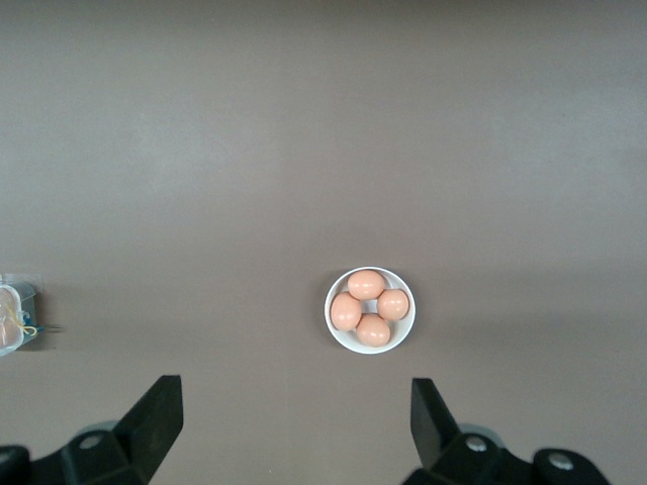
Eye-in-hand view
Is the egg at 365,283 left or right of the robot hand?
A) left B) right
B)
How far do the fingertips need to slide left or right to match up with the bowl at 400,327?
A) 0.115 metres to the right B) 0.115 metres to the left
A)
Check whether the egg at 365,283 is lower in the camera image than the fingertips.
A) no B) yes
A)
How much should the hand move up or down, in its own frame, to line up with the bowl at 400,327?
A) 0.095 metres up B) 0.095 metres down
B)
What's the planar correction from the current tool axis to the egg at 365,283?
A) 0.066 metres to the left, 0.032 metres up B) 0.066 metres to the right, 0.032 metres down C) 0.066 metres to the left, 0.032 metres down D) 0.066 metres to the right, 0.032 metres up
B)
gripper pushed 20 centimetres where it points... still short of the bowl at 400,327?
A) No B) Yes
B)
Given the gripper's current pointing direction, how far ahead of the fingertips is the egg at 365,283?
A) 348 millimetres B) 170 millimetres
A)
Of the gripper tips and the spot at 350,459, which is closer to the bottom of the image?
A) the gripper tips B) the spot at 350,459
B)
